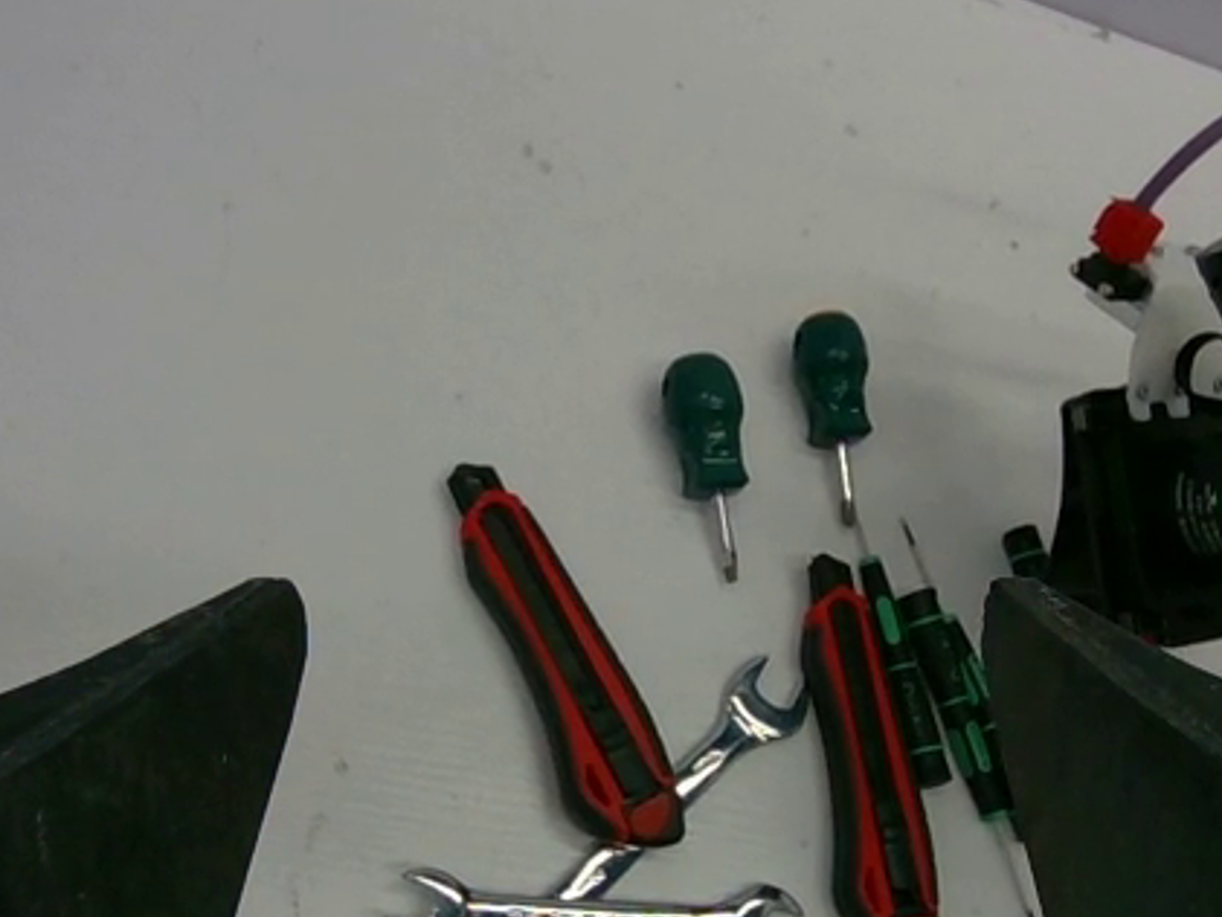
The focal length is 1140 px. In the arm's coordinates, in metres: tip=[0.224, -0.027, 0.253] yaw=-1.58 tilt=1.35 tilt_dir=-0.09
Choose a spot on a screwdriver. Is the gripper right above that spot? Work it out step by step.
Screwdriver: at (828, 343)
Where the gripper would land: (405, 861)
Offset right in the image ≈ 0.157 m
Offset up in the image ≈ 0.221 m
Image right, in the arm's axes = (cos(yaw), sin(yaw)) = (cos(-1.58), sin(-1.58)) = (-0.009, -1.000)
Image up, in the arm's axes = (-sin(yaw), cos(yaw)) = (1.000, -0.009)
Move = offset right · image right + offset up · image up = 0.157 · (-0.009, -1.000) + 0.221 · (1.000, -0.009) = (0.220, -0.159) m
Target = tip + move = (0.224, -0.027) + (0.220, -0.159) = (0.444, -0.186) m
Distance to move = √(0.220² + (-0.159)²) = 0.271 m
Lined up (within 0.02 m)? 0.271 ≥ 0.02, so no
